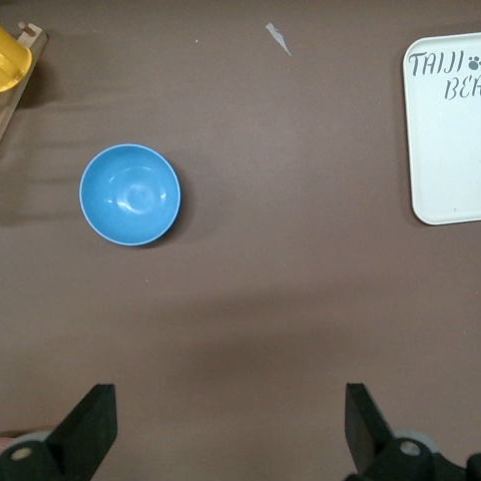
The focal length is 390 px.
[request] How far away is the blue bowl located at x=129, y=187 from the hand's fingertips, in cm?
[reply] 44.9
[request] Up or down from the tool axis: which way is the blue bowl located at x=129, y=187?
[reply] up
